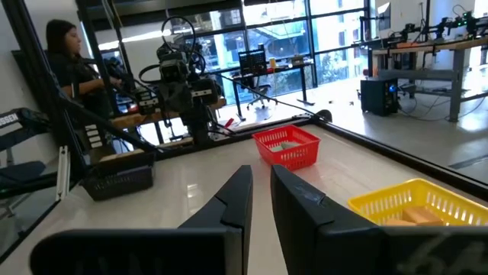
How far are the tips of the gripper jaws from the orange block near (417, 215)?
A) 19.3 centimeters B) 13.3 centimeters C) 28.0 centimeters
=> C
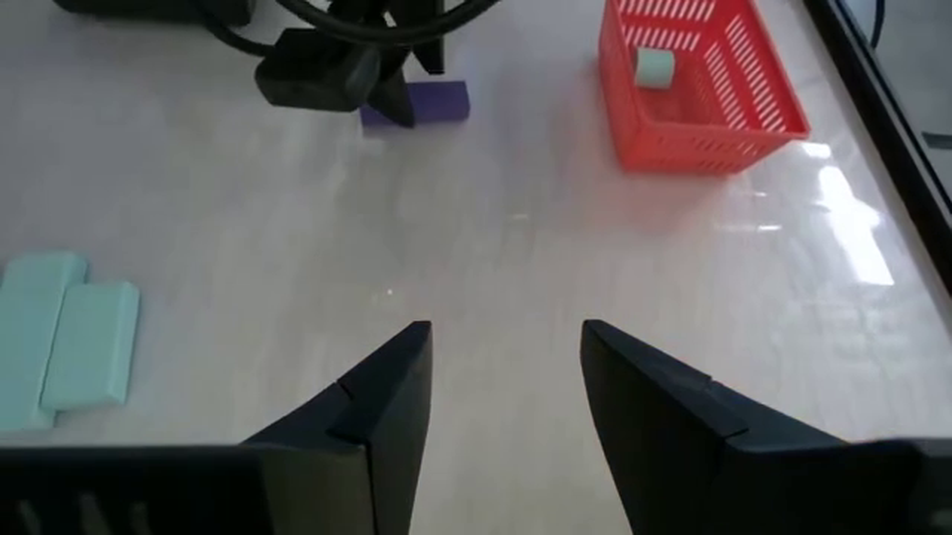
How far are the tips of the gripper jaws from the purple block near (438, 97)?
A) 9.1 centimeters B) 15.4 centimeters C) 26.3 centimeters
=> C
